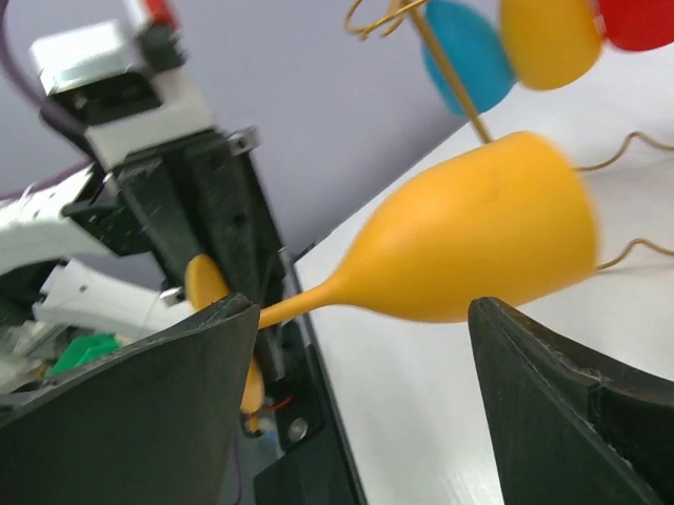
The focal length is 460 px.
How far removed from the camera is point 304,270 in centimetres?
80.1

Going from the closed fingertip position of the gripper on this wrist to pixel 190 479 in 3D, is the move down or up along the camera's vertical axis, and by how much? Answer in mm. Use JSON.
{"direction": "down", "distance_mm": 32}

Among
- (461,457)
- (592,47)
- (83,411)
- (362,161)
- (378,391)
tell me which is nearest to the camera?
(83,411)

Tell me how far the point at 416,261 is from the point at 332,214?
672mm

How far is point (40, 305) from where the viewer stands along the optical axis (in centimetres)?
49.7

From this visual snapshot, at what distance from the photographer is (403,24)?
0.686 meters

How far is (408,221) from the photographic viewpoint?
193 millimetres

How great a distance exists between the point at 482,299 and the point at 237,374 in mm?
76

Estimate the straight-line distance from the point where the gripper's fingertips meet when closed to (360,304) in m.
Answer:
0.059

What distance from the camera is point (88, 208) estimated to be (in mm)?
338

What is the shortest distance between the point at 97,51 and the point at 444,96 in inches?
12.97

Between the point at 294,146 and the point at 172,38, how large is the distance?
22.07 inches

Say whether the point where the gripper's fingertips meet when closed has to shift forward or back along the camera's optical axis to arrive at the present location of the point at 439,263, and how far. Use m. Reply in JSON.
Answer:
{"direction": "forward", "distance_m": 0.039}

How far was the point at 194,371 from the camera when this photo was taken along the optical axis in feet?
0.334

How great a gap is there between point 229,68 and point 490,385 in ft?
2.136

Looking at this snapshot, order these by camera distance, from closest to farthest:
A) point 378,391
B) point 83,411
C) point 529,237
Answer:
point 83,411, point 529,237, point 378,391

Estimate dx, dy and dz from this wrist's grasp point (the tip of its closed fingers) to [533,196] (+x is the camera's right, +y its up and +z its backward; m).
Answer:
(0.072, 0.041, -0.031)

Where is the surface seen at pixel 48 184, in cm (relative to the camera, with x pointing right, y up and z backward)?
(-24.7, 5.9, -40.6)

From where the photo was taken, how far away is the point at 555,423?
81 mm

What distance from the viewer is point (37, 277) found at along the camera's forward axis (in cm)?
49.9

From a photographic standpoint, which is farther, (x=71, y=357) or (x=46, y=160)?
(x=71, y=357)

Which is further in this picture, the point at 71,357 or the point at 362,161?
the point at 71,357

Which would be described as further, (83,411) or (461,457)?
(461,457)

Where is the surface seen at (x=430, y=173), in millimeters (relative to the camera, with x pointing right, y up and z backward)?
(43, 36, -206)

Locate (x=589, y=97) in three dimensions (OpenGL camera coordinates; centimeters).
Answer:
(35.7, 22.0, -61.3)

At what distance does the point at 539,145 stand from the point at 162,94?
175 mm

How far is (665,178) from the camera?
473 mm
